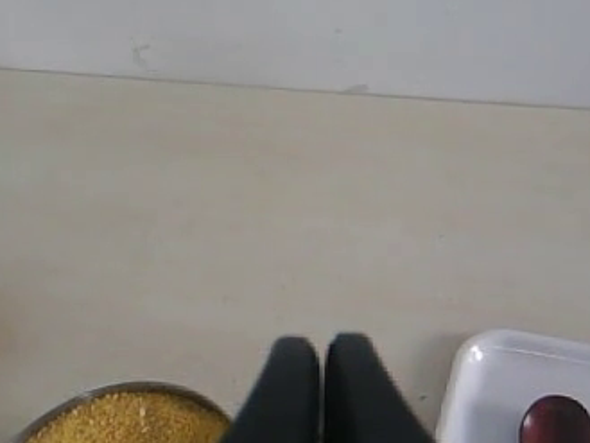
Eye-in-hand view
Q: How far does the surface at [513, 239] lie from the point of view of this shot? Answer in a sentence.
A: From where the picture was taken, the surface at [513, 239] is about 64.5cm away.
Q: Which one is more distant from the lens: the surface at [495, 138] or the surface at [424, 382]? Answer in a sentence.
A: Of the pair the surface at [495, 138] and the surface at [424, 382], the one farther out is the surface at [495, 138].
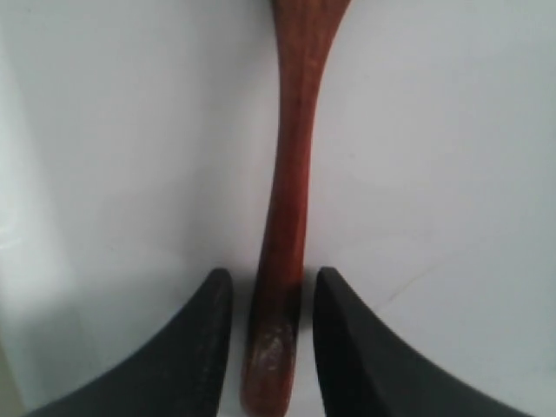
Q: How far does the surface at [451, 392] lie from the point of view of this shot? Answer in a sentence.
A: From where the picture was taken, the surface at [451, 392] is about 6.6cm away.
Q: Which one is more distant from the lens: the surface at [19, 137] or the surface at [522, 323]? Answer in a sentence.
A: Of the pair the surface at [19, 137] and the surface at [522, 323], the one farther out is the surface at [522, 323].
